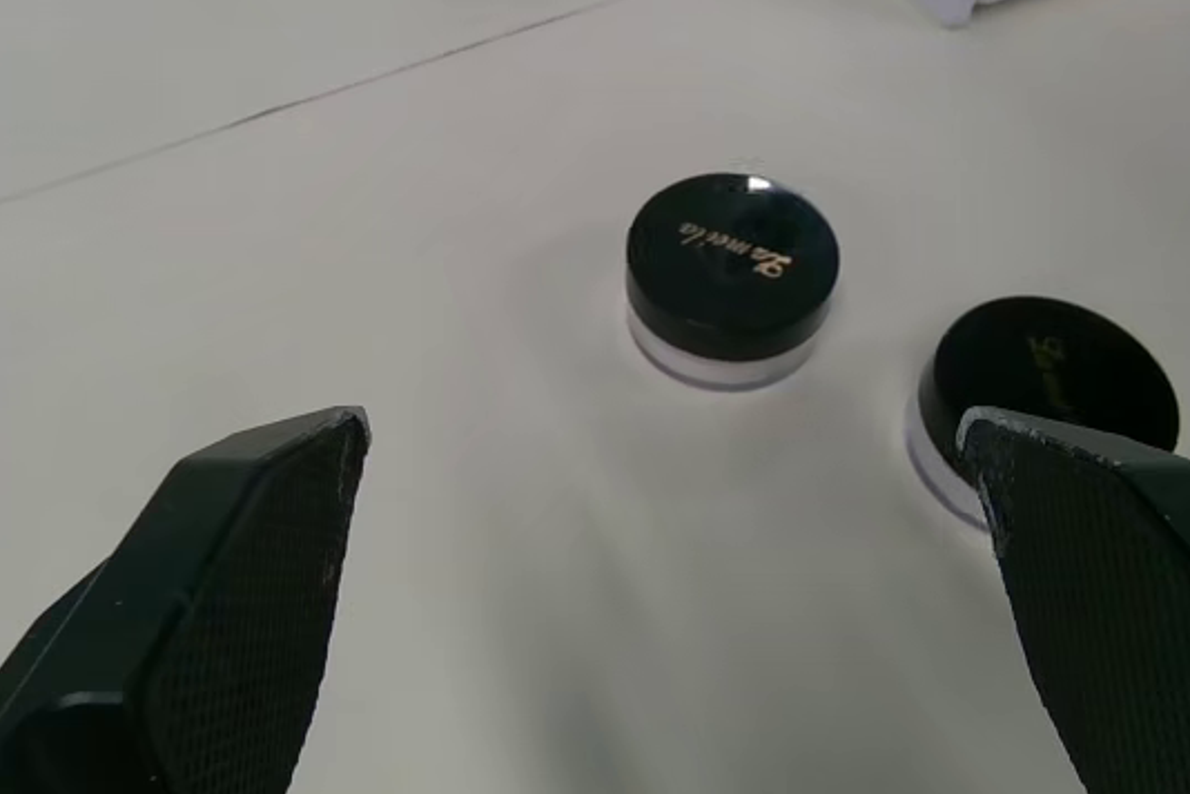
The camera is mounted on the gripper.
how wide would u say the compacts is

5.2 cm

